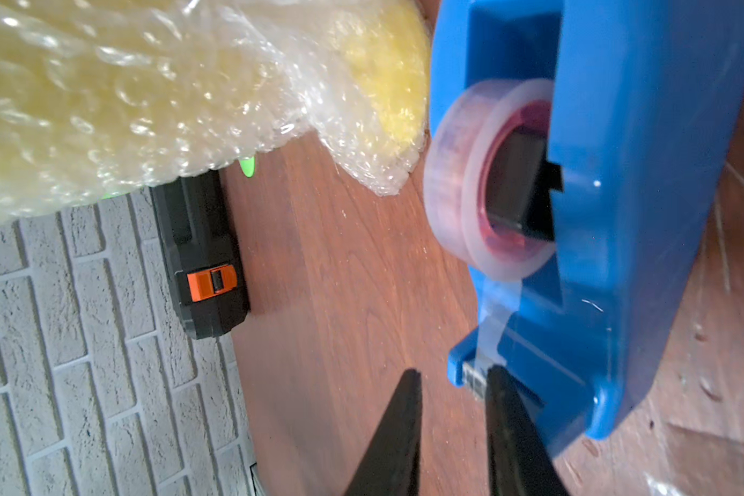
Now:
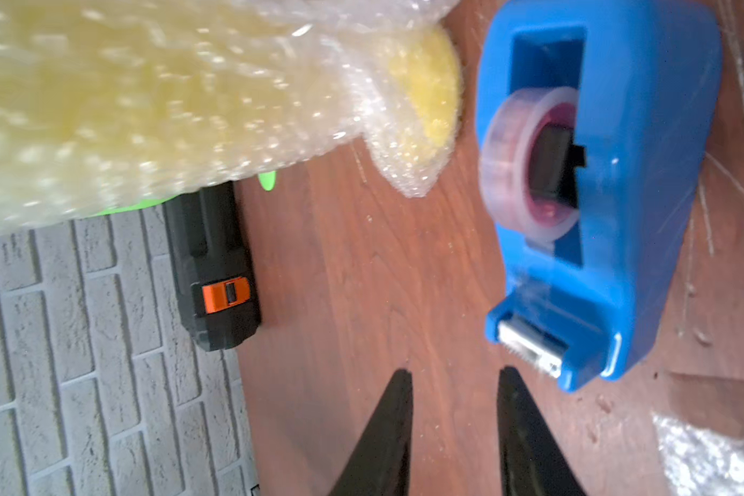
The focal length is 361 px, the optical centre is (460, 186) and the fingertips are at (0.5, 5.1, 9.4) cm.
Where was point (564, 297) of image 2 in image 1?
[538, 339]
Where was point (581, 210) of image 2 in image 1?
[559, 240]
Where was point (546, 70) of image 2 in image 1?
[521, 54]
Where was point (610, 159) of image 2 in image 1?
[592, 180]
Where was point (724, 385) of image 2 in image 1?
[736, 448]
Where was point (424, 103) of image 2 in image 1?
[384, 91]
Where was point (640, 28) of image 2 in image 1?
out of view
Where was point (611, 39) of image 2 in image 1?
[599, 14]
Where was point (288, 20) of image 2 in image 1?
out of view
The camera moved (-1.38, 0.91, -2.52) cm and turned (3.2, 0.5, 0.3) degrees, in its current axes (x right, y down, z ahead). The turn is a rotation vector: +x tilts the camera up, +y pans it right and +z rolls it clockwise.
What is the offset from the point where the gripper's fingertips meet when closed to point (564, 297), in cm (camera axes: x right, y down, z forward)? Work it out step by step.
Same point in image 1: (538, 339)
Lens distortion: small
With the camera's turn undone = (538, 339) rotated by (-3.2, -0.5, -0.3) degrees = (538, 363)
Parallax in y = 363 - 297 = 66 px
Pixels from centre = 363 - 186 = 177 px
Depth = (focal length · move down - pixels from centre · move ahead) / parallax = (361 · 0.91 - 177 · (-2.52)) / 66 = (328.51 - (-446.04)) / 66 = 774.55 / 66 = 11.7 cm
Right of the camera ≈ 3.4 cm
Down from the camera ≈ 3.4 cm
Offset = (right, down, depth) - fingertips = (3.4, 3.4, 11.7) - (0.5, 5.1, 9.4) = (2.9, -1.7, 2.3) cm
Is that point where the fingertips would close? no
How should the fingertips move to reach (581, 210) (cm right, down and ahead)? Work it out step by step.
Same point in image 1: (559, 240)
Lens distortion: small
With the camera's turn undone = (559, 240) rotated by (-3.2, -0.5, -0.3) degrees = (557, 260)
Parallax in y = 260 - 210 = 50 px
Pixels from centre = 260 - 186 = 74 px
Depth = (focal length · move down - pixels from centre · move ahead) / parallax = (361 · 0.91 - 74 · (-2.52)) / 50 = (328.51 - (-186.48)) / 50 = 514.99 / 50 = 10.3 cm
Right of the camera = (x - centre x) · depth / focal length = (581 - 460) · 10.3 / 361 = 3.5 cm
Down from the camera = (y - centre y) · depth / focal length = (210 - 186) · 10.3 / 361 = 0.7 cm
Offset = (right, down, depth) - fingertips = (3.5, 0.7, 10.3) - (0.5, 5.1, 9.4) = (3.0, -4.4, 0.9) cm
Is that point where the fingertips would close? no
